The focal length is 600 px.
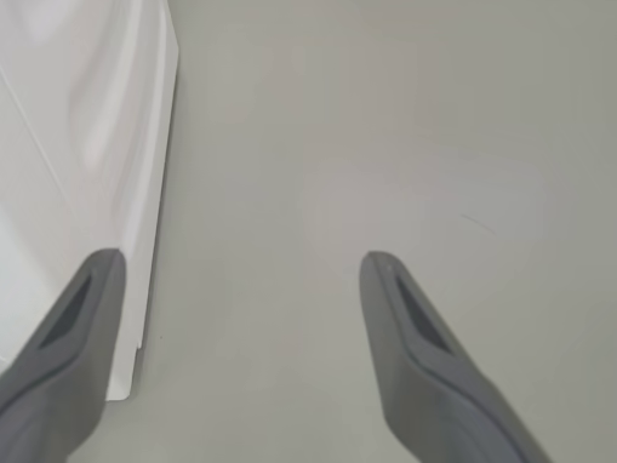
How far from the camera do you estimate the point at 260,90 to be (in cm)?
68.9

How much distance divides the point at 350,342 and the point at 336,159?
209 mm

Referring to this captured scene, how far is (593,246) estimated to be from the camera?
52.1 centimetres

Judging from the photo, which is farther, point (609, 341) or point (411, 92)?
point (411, 92)

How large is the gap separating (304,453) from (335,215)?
223 millimetres

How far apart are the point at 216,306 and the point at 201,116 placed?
0.259 meters

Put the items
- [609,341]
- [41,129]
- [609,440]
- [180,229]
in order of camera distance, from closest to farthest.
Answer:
1. [41,129]
2. [609,440]
3. [609,341]
4. [180,229]

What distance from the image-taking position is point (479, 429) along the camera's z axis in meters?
0.076

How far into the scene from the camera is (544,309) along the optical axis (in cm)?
48.2

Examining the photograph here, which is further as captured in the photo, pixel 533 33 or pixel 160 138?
pixel 533 33

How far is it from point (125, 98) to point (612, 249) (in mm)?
417

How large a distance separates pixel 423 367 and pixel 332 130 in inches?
22.24

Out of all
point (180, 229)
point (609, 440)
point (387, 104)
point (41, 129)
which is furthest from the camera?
point (387, 104)

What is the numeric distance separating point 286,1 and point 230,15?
0.078 meters

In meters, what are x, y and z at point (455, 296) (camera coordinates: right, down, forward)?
(0.115, 0.052, 0.494)

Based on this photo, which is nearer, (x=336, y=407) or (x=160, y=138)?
(x=336, y=407)

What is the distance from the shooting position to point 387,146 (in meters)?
0.615

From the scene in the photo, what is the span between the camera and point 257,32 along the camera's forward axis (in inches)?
30.19

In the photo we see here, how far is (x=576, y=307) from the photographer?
19.02 inches

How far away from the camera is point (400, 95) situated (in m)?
0.665

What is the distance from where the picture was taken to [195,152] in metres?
0.629

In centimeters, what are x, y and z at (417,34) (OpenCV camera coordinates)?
(13.0, -23.9, 73.6)

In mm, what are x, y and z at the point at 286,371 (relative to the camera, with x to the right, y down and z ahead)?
(-18, 107, 456)
